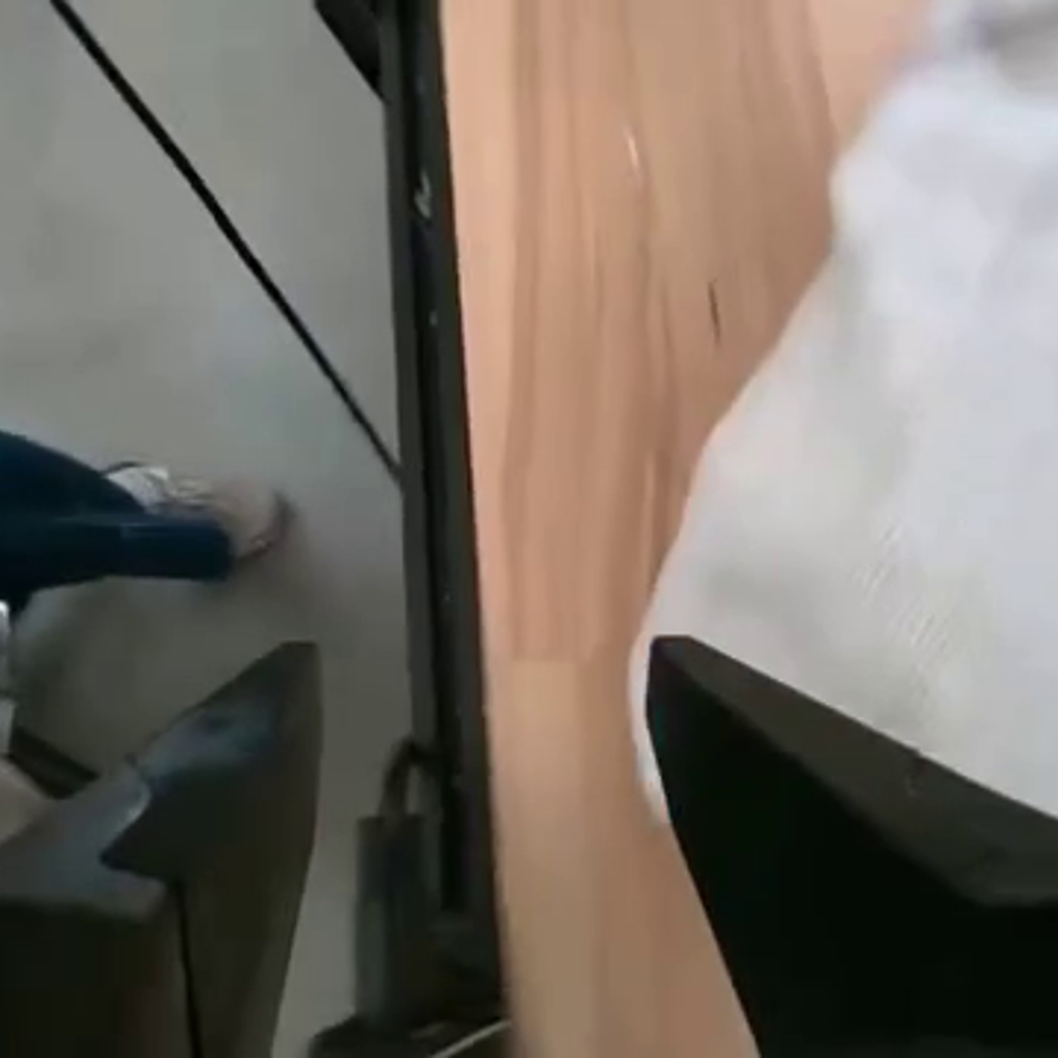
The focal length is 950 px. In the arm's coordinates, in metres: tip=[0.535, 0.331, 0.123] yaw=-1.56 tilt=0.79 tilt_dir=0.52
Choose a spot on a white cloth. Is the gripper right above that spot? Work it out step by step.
White cloth: at (1006, 548)
Where the gripper would land: (676, 753)
Error right in the picture ~ 0.064 m
Error up in the picture ~ 0.031 m
Picture right, in the arm's axes = (cos(yaw), sin(yaw)) = (cos(-1.56), sin(-1.56)) = (0.011, -1.000)
Picture up, in the arm's axes = (-sin(yaw), cos(yaw)) = (1.000, 0.011)
Move = error right * picture right + error up * picture up = 0.064 * (0.011, -1.000) + 0.031 * (1.000, 0.011) = (0.032, -0.064) m
Goal = tip + move = (0.535, 0.331) + (0.032, -0.064) = (0.567, 0.267) m
Distance to move = sqrt(0.032**2 + (-0.064)**2) = 0.072 m
Lined up (within 0.02 m)? 0.072 >= 0.02, so no
